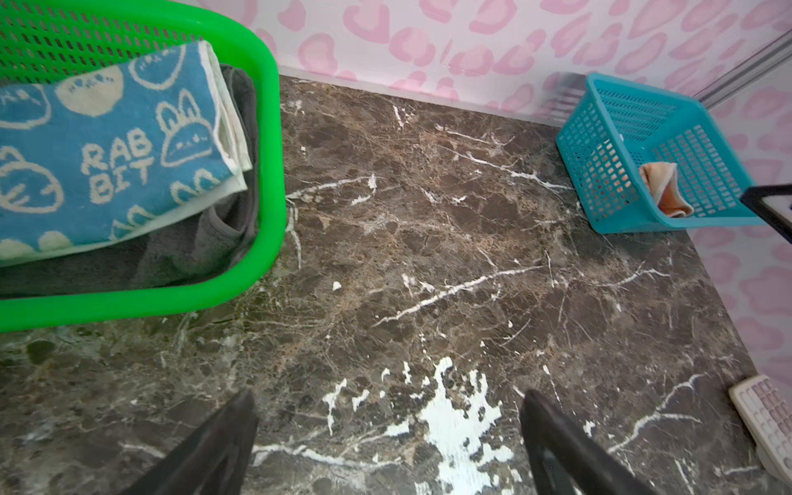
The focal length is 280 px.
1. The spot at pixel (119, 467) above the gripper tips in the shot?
no
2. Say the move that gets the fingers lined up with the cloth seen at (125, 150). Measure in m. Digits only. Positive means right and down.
[-0.212, -0.052]
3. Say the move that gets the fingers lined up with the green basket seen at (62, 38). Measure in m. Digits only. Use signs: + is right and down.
[-0.283, -0.133]
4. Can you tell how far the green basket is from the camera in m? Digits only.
0.245
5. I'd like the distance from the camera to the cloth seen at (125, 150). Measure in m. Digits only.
0.229
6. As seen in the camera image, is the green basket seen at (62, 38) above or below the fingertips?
above
